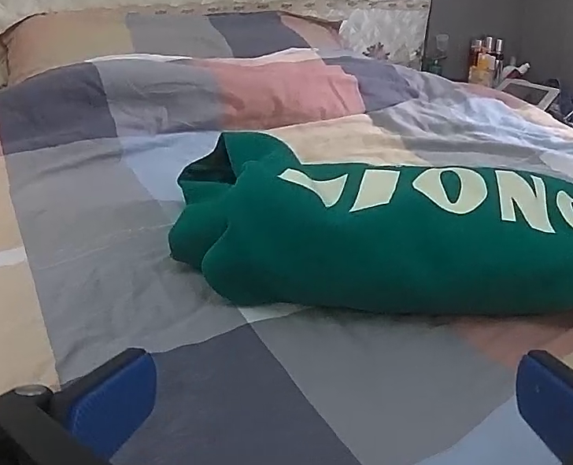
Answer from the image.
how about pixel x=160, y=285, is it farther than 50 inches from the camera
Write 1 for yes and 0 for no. 0
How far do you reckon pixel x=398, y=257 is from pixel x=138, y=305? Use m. 0.23 meters
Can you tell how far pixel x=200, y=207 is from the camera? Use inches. 21 inches
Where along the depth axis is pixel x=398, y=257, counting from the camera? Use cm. 49 centimeters
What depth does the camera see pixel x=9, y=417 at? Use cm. 9 centimeters
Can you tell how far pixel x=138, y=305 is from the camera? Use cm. 51 centimeters
